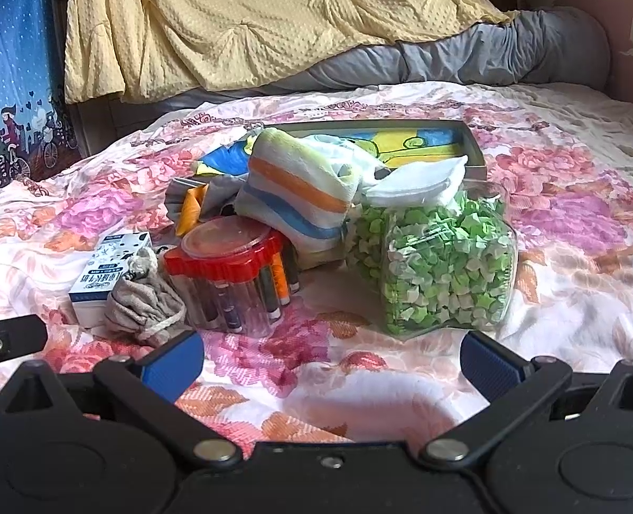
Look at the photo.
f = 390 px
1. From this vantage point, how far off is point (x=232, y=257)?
About 28.1 cm.
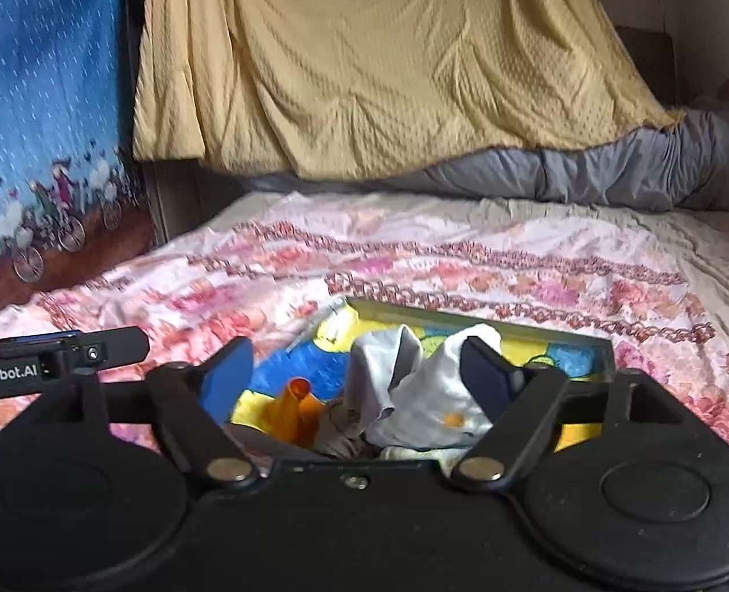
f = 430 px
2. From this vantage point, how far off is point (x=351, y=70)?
About 112.5 cm.
